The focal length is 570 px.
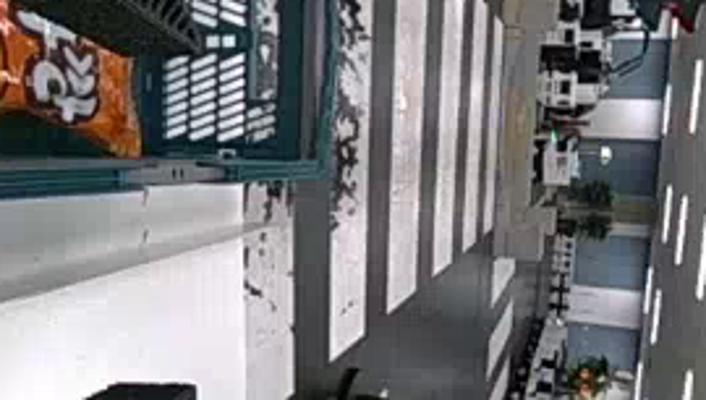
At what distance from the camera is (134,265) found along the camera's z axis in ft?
1.455

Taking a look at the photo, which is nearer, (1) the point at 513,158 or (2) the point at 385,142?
(2) the point at 385,142

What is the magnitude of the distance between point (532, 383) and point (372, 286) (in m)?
7.159

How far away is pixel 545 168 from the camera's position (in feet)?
28.919

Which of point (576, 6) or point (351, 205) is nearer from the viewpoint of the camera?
point (351, 205)

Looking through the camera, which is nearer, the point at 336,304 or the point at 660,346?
the point at 336,304

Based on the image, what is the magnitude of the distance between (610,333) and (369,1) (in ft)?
45.306

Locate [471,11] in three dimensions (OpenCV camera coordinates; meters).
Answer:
(0.982, -1.543, 4.615)

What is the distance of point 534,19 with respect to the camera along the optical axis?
6.274 metres

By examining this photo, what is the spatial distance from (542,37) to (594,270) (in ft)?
27.346

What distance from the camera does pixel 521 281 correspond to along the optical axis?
9.517 meters

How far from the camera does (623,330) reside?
13.879 m

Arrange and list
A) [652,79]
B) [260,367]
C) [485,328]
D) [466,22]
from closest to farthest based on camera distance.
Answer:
[260,367]
[466,22]
[485,328]
[652,79]

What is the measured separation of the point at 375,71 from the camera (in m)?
2.870

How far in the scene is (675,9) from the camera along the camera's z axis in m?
5.455

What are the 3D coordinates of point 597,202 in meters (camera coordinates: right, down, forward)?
(6.192, 0.061, 13.797)

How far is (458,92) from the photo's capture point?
4.456 meters

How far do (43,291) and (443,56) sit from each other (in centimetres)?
382.9

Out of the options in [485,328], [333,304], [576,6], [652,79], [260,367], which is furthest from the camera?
[652,79]

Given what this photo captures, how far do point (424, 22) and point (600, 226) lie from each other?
11951 millimetres

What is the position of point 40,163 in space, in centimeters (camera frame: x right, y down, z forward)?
(-12.0, -1.4, 23.2)

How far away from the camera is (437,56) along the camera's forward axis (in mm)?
3822

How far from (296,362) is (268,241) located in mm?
580
